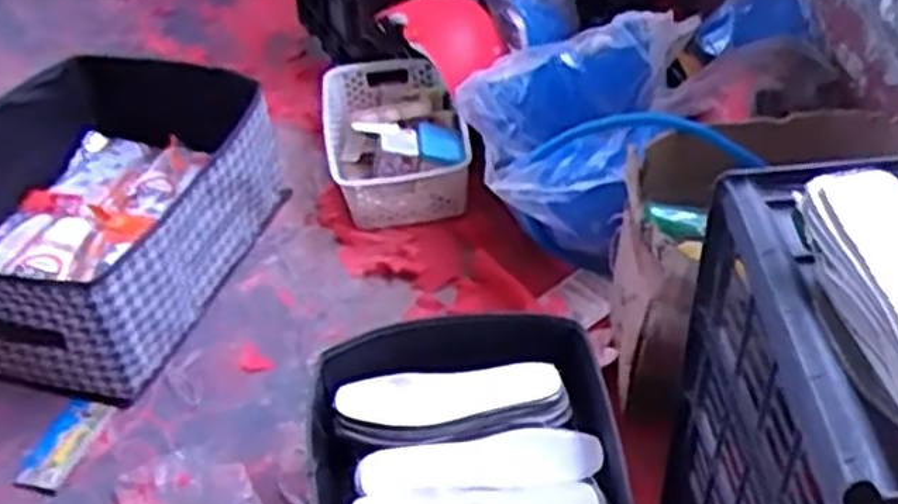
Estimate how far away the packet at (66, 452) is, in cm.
107.6
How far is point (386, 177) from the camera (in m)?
1.33
